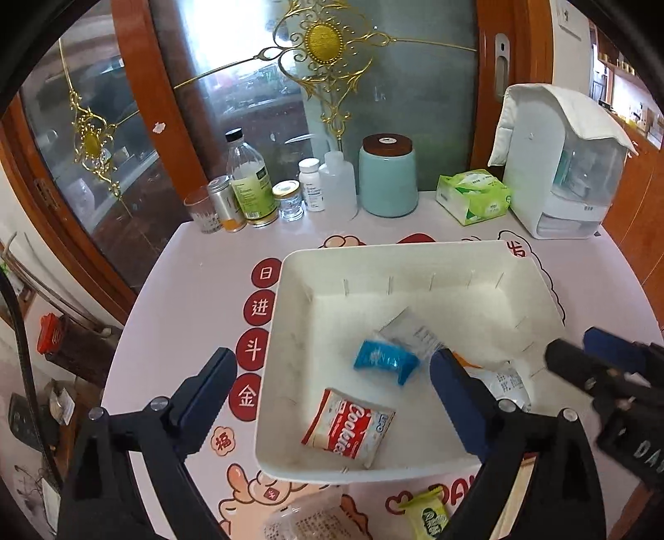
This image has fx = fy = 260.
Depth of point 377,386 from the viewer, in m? Point 377,386 sits about 0.274 metres away.
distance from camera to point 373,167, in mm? Maybe 393 millimetres.
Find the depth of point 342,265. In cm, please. About 31.7 centimetres from the camera.
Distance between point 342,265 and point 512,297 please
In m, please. roughly 0.246 metres
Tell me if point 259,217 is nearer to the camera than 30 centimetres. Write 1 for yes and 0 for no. 0
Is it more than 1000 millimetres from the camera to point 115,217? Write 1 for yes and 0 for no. 0
